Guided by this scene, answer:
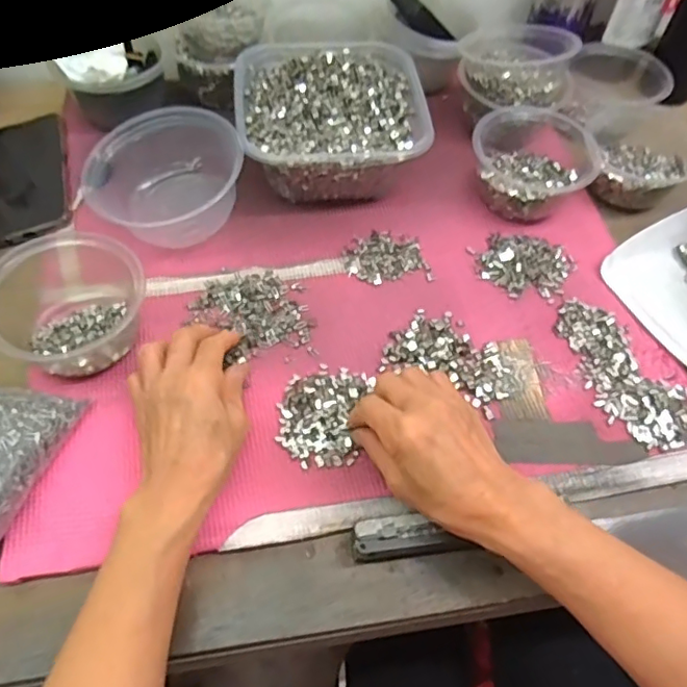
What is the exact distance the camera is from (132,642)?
31.5cm

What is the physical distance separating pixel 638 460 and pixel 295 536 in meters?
0.262

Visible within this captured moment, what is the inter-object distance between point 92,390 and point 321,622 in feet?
0.777

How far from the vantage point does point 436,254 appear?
53.9 cm

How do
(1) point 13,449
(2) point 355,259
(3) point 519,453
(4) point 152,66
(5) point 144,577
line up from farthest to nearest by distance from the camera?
(4) point 152,66, (2) point 355,259, (3) point 519,453, (1) point 13,449, (5) point 144,577

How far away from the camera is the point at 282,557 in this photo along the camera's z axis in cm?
39.9

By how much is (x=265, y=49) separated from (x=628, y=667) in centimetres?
59.1

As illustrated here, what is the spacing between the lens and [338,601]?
388mm

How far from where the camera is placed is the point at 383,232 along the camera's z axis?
549 mm

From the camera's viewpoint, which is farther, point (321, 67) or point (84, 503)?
point (321, 67)

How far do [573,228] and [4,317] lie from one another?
0.505 m

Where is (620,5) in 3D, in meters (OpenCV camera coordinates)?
(0.308, -0.375, 0.649)

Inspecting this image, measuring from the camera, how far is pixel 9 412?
40.0 cm

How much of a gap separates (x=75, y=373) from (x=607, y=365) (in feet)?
1.369

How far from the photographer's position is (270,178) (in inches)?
21.62

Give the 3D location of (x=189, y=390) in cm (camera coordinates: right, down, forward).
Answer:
(-10.0, 3.1, 37.9)

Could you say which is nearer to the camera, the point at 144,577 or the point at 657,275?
the point at 144,577

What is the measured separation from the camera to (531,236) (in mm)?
550

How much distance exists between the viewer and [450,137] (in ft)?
2.052

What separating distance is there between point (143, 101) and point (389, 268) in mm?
321

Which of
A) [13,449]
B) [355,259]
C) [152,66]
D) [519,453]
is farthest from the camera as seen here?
[152,66]

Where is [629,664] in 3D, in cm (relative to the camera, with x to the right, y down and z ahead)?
(16.0, 18.0, 32.8)

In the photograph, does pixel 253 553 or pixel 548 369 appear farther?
pixel 548 369
